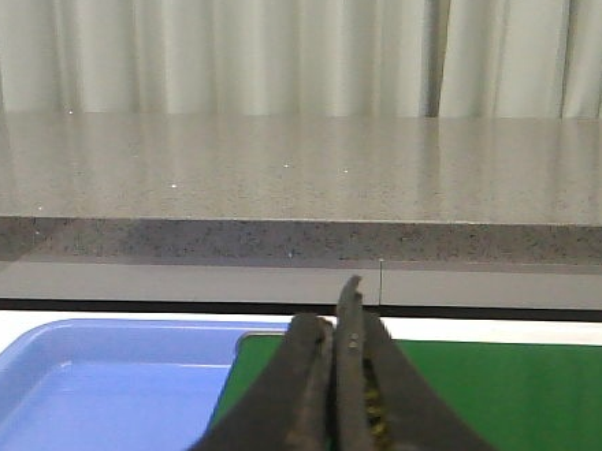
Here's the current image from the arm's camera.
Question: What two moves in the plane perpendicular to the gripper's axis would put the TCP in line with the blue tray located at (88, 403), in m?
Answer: 0.167 m to the left, 0.219 m down

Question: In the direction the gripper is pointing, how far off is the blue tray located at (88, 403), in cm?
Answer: 29.6 cm

